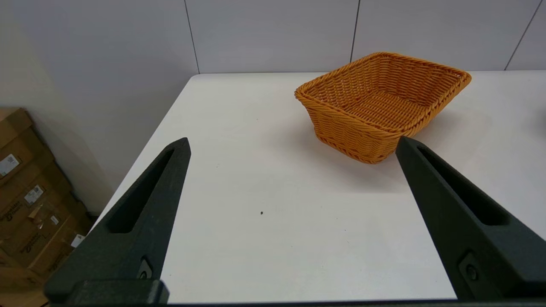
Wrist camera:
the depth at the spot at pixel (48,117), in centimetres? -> about 82.0 cm
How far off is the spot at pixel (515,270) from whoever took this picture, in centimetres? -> about 6.3 cm
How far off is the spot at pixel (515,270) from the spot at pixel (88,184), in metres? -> about 1.199 m
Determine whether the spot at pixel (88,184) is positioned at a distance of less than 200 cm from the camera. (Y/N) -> Y
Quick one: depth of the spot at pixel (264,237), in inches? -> about 13.3 in
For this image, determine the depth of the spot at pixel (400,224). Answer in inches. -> about 13.8 in
